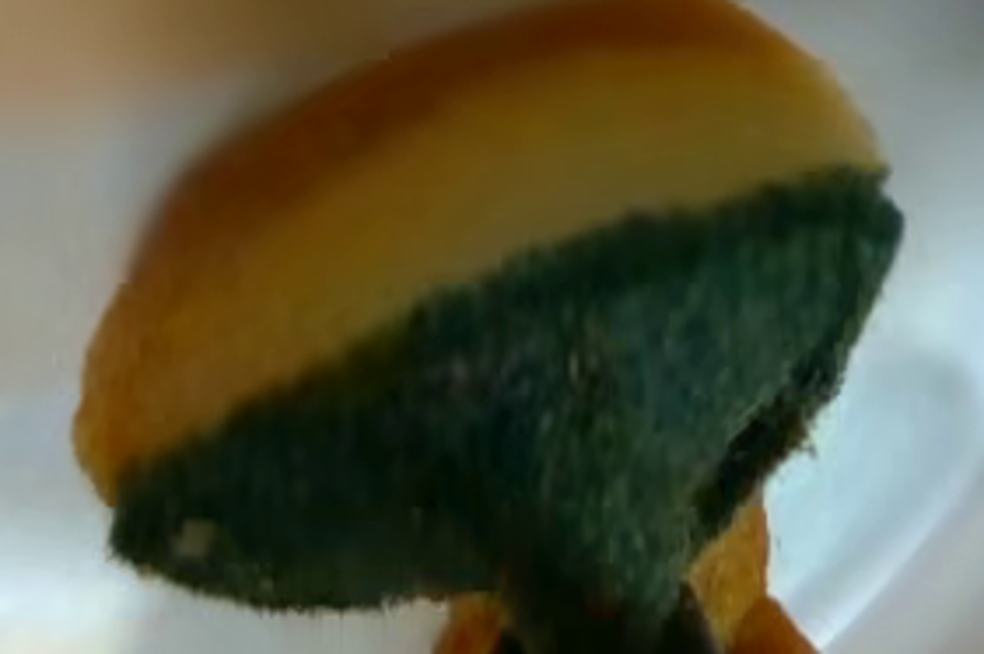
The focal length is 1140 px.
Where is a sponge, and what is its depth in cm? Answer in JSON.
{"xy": [492, 306], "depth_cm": 7.4}
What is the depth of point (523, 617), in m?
0.080
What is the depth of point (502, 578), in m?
0.080
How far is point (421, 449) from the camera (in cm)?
7.4
